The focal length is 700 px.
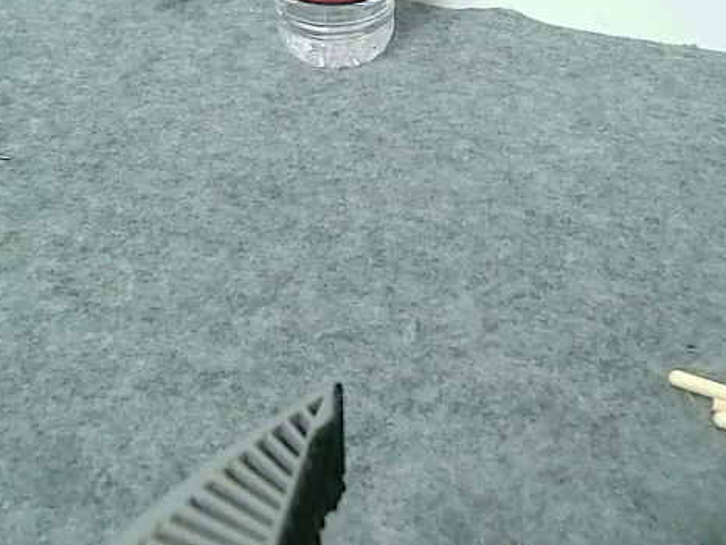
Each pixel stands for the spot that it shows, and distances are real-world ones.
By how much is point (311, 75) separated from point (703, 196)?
0.197 metres

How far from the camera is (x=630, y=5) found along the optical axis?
0.374 m

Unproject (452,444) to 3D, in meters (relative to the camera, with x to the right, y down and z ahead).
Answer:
(0.028, 0.053, 0.215)

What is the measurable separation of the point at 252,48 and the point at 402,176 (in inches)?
5.23

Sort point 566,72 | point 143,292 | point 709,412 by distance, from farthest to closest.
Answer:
1. point 566,72
2. point 143,292
3. point 709,412

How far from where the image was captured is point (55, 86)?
0.359 m

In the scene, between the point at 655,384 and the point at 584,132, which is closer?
the point at 655,384

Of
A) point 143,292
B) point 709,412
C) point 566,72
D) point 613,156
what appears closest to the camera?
point 709,412

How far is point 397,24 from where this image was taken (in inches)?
15.59

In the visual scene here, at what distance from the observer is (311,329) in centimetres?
24.8

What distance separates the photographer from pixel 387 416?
22.3 centimetres

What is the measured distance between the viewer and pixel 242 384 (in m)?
0.232

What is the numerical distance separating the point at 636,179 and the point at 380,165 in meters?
0.112

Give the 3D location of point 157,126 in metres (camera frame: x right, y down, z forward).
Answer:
(-0.096, -0.068, 0.335)

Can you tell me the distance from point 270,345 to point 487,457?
0.271ft

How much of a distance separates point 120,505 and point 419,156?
0.188 m

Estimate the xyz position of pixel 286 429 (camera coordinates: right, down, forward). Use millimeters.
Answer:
(-12, 24, 109)

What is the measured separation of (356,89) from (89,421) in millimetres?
206

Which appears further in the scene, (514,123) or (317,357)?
(514,123)

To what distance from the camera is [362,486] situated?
8.14 inches

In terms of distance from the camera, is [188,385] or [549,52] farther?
[549,52]

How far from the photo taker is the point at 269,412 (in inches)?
8.84

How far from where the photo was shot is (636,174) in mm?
304
